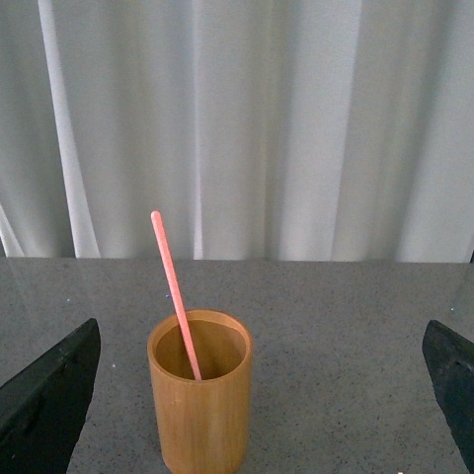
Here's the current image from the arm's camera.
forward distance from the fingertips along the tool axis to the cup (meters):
0.111
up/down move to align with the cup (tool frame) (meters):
down by 0.186
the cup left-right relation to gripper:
left
